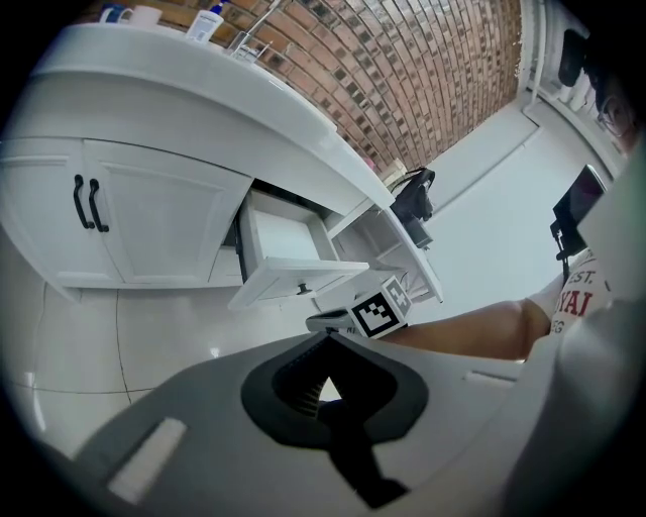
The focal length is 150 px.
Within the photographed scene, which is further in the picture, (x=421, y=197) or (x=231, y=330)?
(x=421, y=197)

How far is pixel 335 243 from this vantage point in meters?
0.940

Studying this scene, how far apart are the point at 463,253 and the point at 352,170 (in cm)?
114.8

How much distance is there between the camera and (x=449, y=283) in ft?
3.086

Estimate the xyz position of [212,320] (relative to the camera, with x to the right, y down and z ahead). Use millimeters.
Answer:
(-516, 295, 568)

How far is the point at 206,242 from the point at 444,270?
1.355m

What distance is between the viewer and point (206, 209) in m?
0.251

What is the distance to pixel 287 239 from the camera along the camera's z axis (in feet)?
1.411

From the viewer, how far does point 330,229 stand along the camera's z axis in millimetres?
503

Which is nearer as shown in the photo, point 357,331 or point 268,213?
point 357,331

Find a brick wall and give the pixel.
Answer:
(404, 71)

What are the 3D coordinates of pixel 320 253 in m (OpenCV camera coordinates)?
(-0.018, -0.006, 0.483)

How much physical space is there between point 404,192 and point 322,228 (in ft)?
2.129

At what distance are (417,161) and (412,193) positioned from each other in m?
0.526

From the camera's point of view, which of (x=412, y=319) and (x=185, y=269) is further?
(x=412, y=319)

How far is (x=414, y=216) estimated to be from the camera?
78.7cm

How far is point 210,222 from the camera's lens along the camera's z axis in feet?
0.921

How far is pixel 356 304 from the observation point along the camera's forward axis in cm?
21.3
